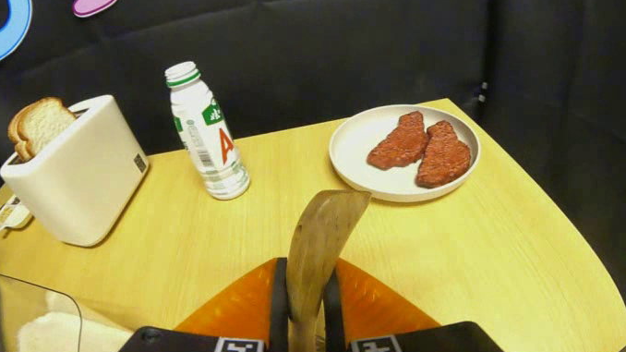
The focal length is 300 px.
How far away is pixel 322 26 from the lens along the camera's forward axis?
51.2 cm

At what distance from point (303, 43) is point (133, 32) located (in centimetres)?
34.7

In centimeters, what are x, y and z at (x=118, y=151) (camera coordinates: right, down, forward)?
(-30.3, -3.0, 39.3)

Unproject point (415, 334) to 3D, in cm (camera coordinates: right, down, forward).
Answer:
(3.1, 5.7, 7.6)

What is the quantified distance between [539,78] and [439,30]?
0.295 metres

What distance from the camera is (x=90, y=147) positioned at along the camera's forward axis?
32.9 cm

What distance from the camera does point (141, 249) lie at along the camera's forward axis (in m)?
0.332

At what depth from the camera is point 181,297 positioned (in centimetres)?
27.1

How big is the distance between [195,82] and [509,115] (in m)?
0.758

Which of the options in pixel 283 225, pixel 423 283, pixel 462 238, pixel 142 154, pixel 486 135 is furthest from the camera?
pixel 142 154

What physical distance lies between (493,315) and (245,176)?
1.135ft

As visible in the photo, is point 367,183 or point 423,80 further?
point 423,80

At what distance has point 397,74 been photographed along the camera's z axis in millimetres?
616

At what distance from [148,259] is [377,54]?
1.953 feet

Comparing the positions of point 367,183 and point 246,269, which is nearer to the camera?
point 246,269

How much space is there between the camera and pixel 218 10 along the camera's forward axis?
0.449 meters

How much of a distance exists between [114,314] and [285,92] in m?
0.542

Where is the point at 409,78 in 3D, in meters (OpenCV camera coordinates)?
(0.227, -0.250, 0.628)

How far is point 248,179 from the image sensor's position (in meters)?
0.404

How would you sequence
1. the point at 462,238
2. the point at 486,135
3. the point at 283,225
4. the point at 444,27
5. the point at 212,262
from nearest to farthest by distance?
the point at 462,238, the point at 212,262, the point at 283,225, the point at 486,135, the point at 444,27

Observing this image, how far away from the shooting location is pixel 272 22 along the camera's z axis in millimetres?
488

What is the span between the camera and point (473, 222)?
28.7 centimetres

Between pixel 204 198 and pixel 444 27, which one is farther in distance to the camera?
pixel 444 27
